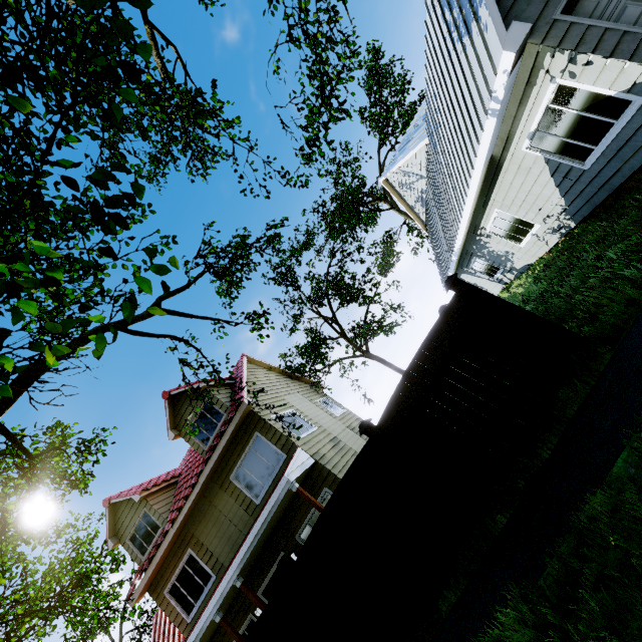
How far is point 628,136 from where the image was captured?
578 centimetres

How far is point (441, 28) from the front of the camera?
7.83 m

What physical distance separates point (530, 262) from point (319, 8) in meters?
10.8

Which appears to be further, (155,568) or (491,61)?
(155,568)

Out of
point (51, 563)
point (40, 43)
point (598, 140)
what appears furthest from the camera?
point (51, 563)

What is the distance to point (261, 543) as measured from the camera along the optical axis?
970 cm

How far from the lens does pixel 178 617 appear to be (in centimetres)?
1148

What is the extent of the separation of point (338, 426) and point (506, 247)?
33.7 feet

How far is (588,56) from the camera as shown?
495 cm

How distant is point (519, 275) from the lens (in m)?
14.2

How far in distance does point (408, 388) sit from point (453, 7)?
786 cm

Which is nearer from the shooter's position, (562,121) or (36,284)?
(36,284)

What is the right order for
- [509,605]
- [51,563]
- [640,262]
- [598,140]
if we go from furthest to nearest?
[51,563]
[598,140]
[640,262]
[509,605]

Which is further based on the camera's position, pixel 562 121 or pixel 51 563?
pixel 51 563

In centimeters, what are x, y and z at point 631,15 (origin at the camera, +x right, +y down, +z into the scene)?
(475, -468, 491)

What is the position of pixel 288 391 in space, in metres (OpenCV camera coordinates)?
(-1.58, 3.44, 15.60)

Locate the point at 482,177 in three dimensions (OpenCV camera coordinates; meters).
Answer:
(4.31, -3.86, 8.60)

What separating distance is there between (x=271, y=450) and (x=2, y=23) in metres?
11.9

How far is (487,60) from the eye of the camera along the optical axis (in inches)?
221

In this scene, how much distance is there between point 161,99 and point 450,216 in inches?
408

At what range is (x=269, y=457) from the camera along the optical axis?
11172 millimetres

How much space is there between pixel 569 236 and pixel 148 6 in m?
11.3

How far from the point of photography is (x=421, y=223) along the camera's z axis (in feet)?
74.1
